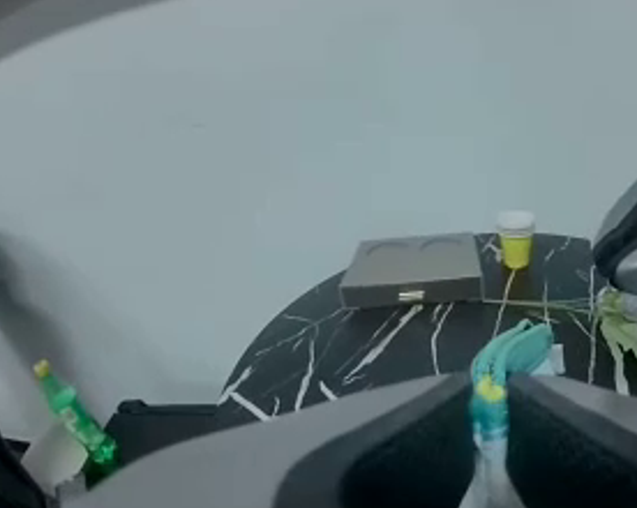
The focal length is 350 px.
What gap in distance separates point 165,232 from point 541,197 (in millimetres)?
873

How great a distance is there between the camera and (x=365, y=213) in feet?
2.49

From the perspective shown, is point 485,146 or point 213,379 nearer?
point 485,146

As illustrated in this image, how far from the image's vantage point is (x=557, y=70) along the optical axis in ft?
1.84

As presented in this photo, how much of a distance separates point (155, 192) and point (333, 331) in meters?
0.52

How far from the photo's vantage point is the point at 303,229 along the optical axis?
0.80 m

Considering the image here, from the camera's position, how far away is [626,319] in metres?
0.33

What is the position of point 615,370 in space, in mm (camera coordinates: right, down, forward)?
(345, 164, 319)

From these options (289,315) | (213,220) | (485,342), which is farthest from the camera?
(213,220)

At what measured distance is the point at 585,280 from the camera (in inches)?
19.18

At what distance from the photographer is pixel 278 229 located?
0.81 m

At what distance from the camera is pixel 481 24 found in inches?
22.09

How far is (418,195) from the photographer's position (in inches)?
28.46

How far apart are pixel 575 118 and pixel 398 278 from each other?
0.55 m

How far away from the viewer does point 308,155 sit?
28.72 inches

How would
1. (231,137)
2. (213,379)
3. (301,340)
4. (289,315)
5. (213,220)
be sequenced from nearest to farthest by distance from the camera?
(301,340), (289,315), (231,137), (213,220), (213,379)

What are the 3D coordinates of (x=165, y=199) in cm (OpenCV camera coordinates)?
(-34.5, -11.1, 82.3)

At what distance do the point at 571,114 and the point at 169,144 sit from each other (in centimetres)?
88.7

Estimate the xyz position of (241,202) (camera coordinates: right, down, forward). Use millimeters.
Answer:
(-167, -107, 793)

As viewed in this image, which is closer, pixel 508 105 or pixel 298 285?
pixel 508 105

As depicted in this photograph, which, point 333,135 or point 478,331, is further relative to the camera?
point 333,135

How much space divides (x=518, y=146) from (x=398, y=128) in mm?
270

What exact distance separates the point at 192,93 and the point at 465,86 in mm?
560
